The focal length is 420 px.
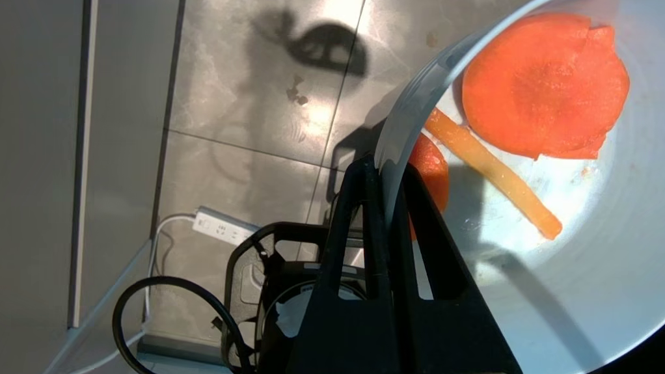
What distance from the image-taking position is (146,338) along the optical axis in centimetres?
124.9

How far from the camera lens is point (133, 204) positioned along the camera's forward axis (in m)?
0.855

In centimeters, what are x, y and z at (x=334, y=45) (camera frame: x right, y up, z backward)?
(0.6, 31.5, -95.3)

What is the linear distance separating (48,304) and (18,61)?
341 mm

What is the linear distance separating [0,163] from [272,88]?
62.6 cm

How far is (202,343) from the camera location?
1.258 m

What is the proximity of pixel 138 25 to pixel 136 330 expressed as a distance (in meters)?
0.736

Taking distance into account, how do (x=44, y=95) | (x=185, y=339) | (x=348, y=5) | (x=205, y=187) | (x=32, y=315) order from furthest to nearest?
(x=185, y=339) > (x=205, y=187) > (x=348, y=5) > (x=32, y=315) > (x=44, y=95)

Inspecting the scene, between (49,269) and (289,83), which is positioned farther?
(289,83)

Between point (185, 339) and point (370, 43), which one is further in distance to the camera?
point (185, 339)

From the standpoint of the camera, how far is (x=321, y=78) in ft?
3.211

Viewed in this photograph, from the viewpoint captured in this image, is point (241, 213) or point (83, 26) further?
point (241, 213)

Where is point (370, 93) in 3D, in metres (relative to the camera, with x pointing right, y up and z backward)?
(0.090, 0.218, -0.993)

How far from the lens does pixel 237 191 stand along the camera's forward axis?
3.532 feet

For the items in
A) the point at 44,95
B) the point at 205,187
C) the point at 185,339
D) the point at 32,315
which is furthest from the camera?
the point at 185,339

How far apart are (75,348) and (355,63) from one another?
30.30 inches

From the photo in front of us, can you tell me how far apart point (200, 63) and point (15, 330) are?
0.639 m

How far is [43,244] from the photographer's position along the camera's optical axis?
0.540 m

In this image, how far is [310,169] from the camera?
105.8cm

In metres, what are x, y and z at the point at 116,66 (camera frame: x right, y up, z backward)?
(-0.318, 0.177, -0.634)

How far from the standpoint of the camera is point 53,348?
632 mm

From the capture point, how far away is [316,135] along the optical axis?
1.027m

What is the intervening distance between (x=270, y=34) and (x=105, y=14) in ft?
1.398
